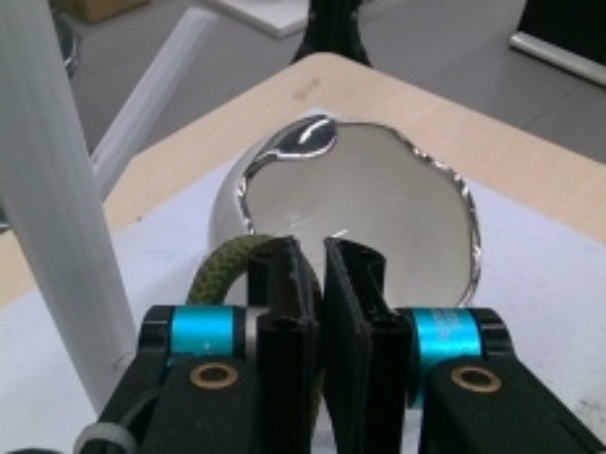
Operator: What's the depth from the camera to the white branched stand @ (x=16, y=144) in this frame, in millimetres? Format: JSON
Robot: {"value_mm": 100}
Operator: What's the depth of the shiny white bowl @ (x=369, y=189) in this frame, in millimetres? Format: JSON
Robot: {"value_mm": 320}
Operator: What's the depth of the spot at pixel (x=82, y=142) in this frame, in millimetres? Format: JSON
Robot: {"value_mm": 110}
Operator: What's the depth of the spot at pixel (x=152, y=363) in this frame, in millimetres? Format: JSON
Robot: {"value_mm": 79}
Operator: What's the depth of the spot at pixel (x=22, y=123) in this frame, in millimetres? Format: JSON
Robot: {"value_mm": 98}
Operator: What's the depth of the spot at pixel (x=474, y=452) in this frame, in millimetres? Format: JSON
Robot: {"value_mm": 59}
